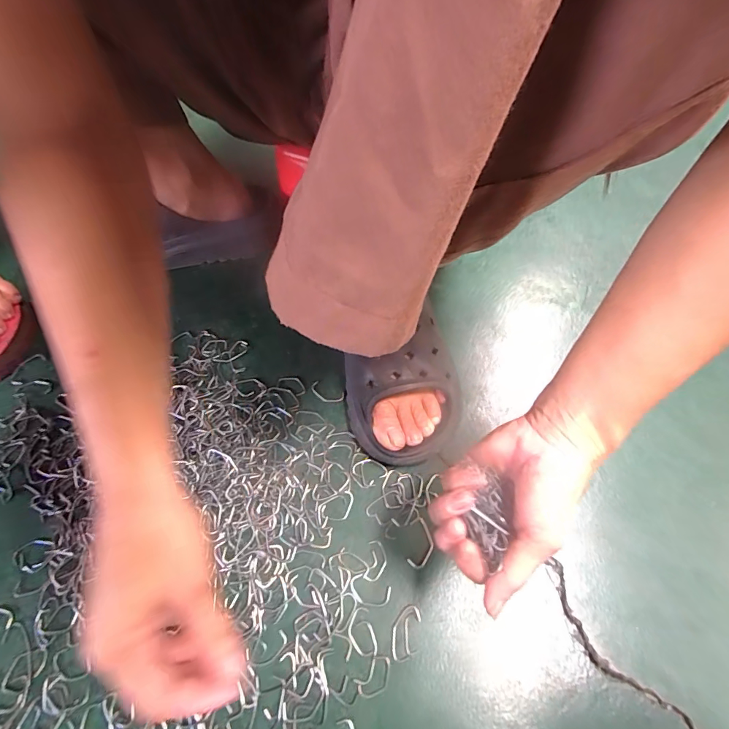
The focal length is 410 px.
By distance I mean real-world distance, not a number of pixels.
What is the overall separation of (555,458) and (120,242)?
0.943 feet

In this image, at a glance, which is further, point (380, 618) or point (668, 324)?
point (380, 618)

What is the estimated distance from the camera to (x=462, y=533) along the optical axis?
0.797 feet

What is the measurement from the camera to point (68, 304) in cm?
21.8

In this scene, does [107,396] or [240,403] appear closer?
[107,396]

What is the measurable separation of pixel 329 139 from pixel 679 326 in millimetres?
201

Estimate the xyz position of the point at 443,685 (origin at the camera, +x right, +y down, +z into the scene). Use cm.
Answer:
(11.7, 47.8, 60.5)

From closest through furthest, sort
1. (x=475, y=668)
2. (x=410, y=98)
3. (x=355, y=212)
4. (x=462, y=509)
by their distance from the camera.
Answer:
(x=410, y=98), (x=355, y=212), (x=462, y=509), (x=475, y=668)

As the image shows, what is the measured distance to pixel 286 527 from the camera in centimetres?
34.6

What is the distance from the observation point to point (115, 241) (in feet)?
0.761

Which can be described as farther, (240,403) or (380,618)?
(240,403)

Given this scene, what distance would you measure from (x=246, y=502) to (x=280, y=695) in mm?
138

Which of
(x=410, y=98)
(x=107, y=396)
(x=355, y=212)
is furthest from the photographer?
(x=107, y=396)

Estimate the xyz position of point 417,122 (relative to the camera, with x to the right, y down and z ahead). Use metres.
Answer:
(0.013, -0.062, 0.105)

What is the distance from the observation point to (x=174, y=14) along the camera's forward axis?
30.7 centimetres

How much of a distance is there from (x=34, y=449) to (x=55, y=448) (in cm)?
1.9

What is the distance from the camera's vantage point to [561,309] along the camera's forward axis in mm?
482

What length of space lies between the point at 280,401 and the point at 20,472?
24.4 centimetres

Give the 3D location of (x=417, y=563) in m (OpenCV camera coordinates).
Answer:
(0.043, 0.164, 0.335)

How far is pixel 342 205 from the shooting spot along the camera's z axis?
0.411 ft

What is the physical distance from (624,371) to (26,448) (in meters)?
0.497

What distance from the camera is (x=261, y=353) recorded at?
437 millimetres

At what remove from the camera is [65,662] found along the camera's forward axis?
299 millimetres
